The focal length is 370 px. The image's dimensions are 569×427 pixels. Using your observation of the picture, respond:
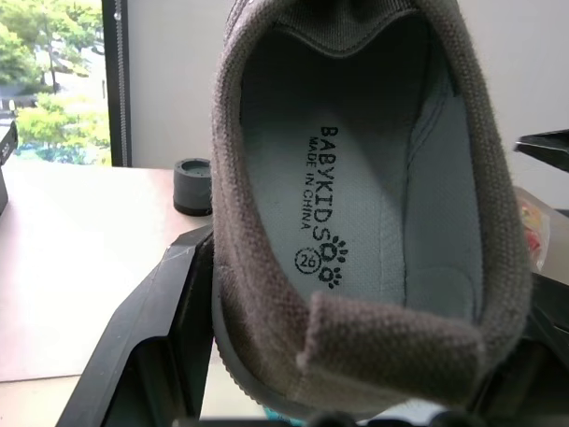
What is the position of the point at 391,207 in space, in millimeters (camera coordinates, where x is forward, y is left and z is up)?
(106, -31, 2)

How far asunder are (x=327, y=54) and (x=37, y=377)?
27.0 centimetres

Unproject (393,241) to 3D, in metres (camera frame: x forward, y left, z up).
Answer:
(0.104, -0.031, -0.008)

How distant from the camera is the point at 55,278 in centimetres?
31.7

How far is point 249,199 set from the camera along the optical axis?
6.2 centimetres

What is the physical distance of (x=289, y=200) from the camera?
0.106 meters

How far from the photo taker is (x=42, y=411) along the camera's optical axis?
219 mm

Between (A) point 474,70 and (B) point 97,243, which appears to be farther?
(B) point 97,243

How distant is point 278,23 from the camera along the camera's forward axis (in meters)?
0.077

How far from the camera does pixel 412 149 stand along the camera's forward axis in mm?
100

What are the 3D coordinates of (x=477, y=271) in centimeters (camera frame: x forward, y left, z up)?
(6.2, -3.3, -1.0)

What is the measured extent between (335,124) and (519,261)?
0.066 metres

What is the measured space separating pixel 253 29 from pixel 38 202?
0.449 m

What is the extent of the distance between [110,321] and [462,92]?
74mm

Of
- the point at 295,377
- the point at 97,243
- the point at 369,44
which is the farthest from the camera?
the point at 97,243

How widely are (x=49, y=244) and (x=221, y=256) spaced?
1.184ft

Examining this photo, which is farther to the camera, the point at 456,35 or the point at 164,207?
the point at 164,207

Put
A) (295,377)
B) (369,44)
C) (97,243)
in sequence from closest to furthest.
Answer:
(295,377) → (369,44) → (97,243)

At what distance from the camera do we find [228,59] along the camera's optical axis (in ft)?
0.220

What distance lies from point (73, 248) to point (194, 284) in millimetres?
342

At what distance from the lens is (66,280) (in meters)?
0.317

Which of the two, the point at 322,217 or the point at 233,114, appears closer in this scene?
the point at 233,114

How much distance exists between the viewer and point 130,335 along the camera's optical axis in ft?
0.199
